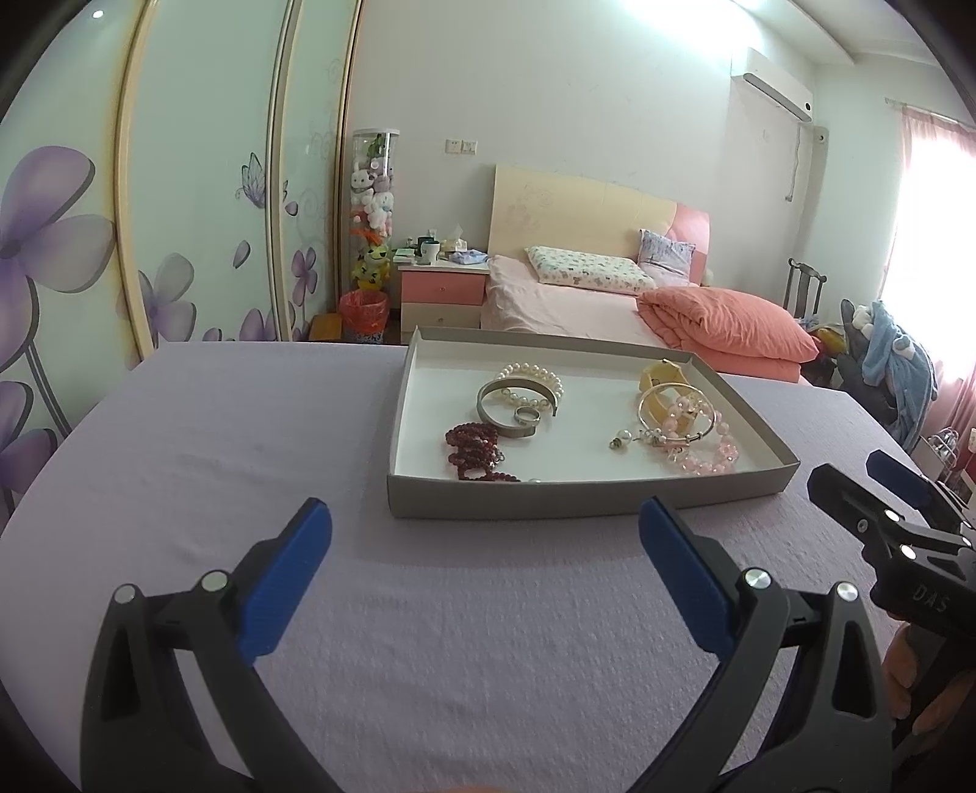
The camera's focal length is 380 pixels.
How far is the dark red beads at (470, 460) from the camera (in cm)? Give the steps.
True size ≈ 3.3 cm
Edges: (455, 467), (498, 448)
Size in the image = √((498 − 455)² + (467 − 448)²) = 47 px
Distance = focal length × true size / size in the image = 380 × 3.3 / 47 = 26.7 cm
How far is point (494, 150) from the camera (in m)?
1.80
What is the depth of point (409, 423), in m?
0.28
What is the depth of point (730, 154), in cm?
180.6
